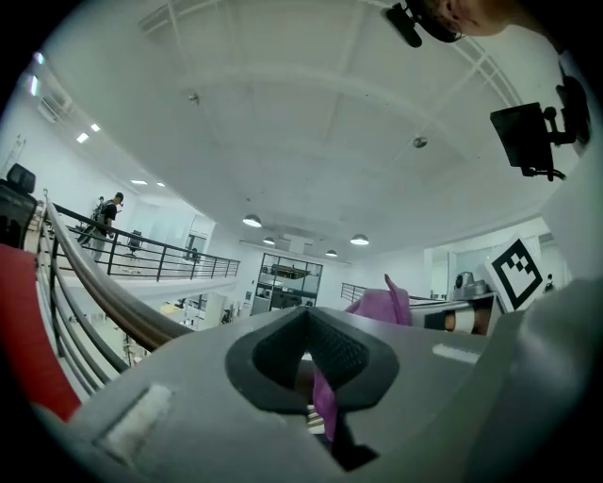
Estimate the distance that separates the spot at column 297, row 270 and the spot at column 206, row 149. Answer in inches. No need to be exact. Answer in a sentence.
The spot at column 297, row 270 and the spot at column 206, row 149 sit about 259 in from each other.

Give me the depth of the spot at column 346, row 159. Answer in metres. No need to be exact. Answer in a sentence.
From where the picture was taken, the spot at column 346, row 159 is about 2.76 m away.

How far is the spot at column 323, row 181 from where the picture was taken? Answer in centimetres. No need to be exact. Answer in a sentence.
Looking through the camera, the spot at column 323, row 181 is about 355 cm away.

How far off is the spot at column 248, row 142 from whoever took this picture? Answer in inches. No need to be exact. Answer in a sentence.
The spot at column 248, row 142 has a depth from the camera of 105 in.

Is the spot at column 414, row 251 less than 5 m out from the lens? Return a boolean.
true

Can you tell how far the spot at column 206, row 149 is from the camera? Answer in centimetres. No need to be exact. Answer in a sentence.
The depth of the spot at column 206, row 149 is 253 cm.

